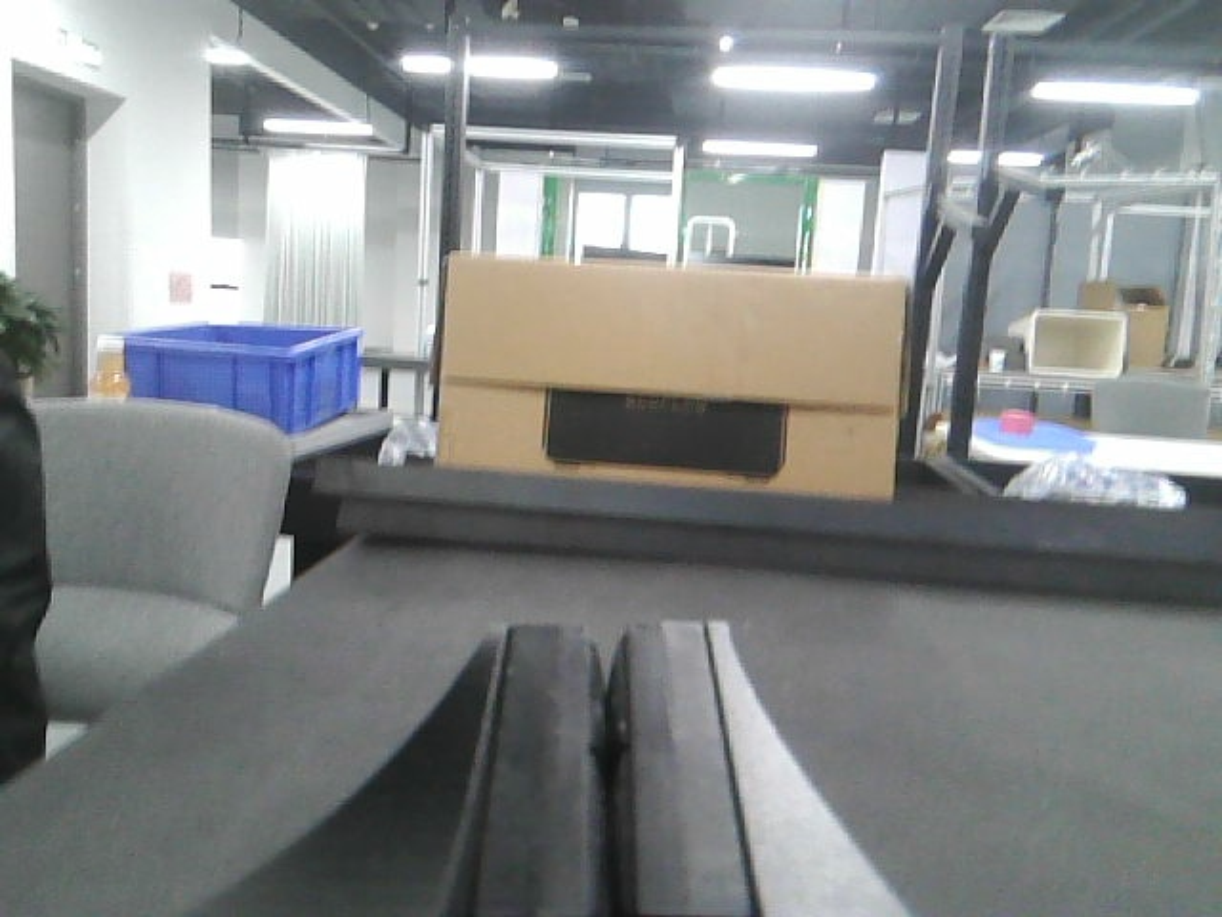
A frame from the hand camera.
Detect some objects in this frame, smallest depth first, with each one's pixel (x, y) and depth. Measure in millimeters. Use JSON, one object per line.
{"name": "cardboard box", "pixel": [636, 373], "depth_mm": 912}
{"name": "gray chair", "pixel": [163, 518], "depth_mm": 1172}
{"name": "blue plastic crate", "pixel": [298, 379], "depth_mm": 1434}

